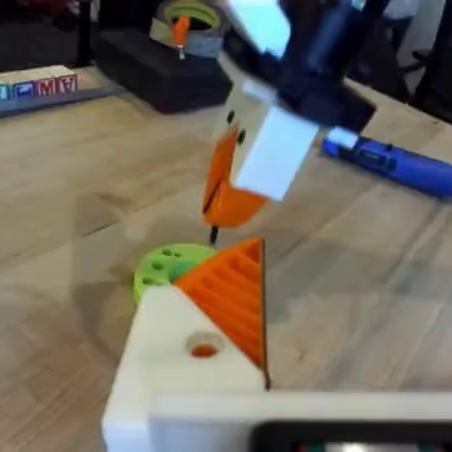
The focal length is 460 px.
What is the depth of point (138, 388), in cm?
9.5
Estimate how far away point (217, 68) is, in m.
0.660
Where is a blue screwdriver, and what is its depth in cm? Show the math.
Pixel: (397, 165)
Endpoints: (390, 180), (401, 147)
Size in the image = √((401 - 390)² + (180 - 147)²) = 35 px
True size ≈ 4.7 cm
Distance from the camera = focal length × true size / size in the image = 460 × 4.7 / 35 = 61.8 cm
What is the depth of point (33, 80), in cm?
55.6
